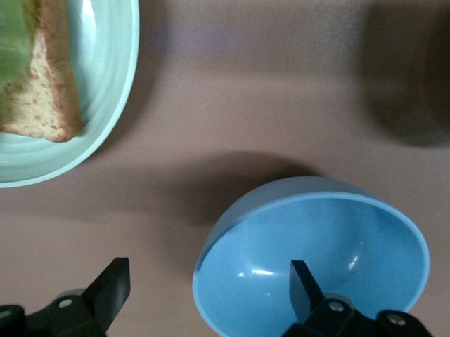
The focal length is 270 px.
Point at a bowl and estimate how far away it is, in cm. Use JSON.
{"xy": [337, 239], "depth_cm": 19.9}
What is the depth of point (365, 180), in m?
0.19
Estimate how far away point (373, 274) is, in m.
0.18
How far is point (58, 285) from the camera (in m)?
0.24
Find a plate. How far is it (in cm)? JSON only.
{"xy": [105, 83], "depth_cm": 14.9}
